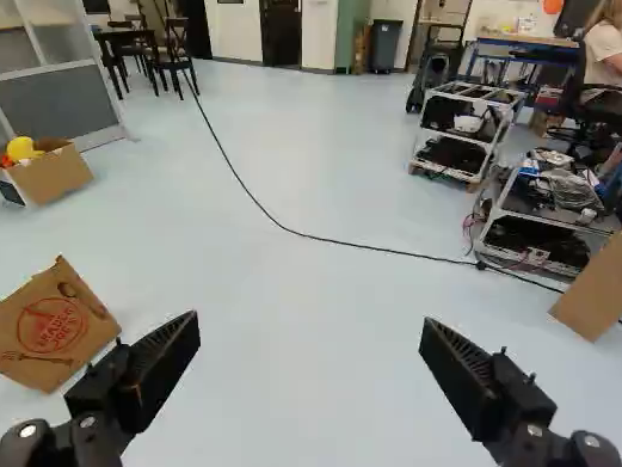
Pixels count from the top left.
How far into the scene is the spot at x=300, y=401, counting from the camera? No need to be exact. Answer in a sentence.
It's 92 cm away.
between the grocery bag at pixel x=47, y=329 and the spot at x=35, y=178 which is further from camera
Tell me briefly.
the spot at x=35, y=178
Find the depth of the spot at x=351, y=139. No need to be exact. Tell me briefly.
Roughly 304 cm from the viewpoint.
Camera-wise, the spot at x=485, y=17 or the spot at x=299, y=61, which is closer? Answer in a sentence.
It's the spot at x=485, y=17.
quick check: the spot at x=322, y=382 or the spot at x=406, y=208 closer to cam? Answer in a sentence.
The spot at x=322, y=382 is closer.
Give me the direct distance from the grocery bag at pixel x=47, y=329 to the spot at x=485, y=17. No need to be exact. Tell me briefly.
roughly 685 cm
